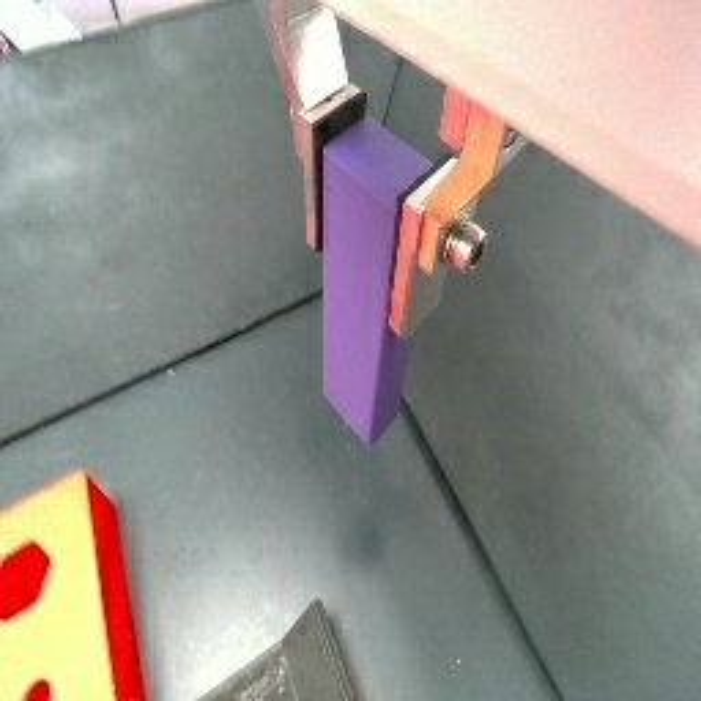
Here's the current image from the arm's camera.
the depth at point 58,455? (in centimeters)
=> 35.4cm
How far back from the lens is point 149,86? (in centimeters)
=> 35.7cm
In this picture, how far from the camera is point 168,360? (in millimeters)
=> 387mm
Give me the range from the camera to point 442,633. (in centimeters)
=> 29.3cm
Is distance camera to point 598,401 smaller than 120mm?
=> no
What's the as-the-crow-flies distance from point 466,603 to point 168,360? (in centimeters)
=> 29.0cm
